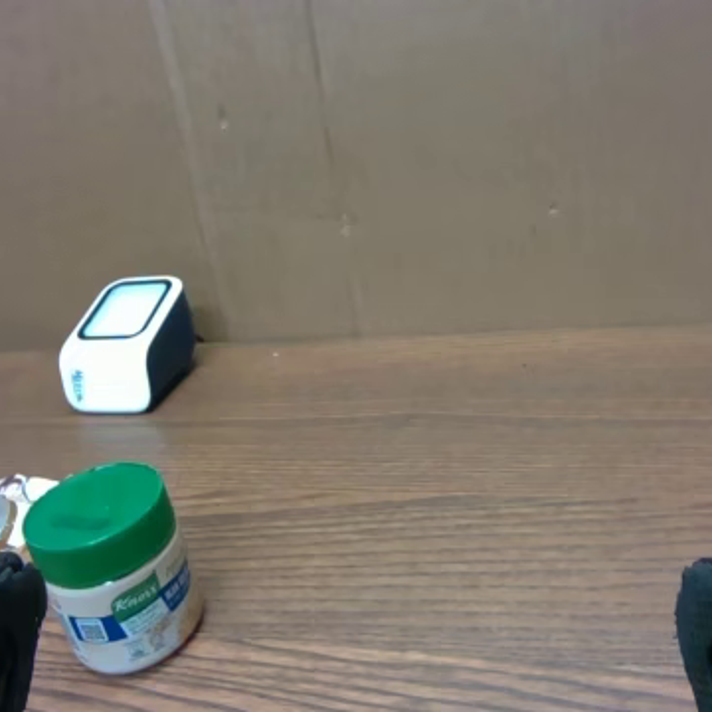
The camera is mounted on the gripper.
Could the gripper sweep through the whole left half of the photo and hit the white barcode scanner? yes
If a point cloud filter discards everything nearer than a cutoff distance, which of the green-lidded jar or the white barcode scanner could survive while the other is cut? the white barcode scanner
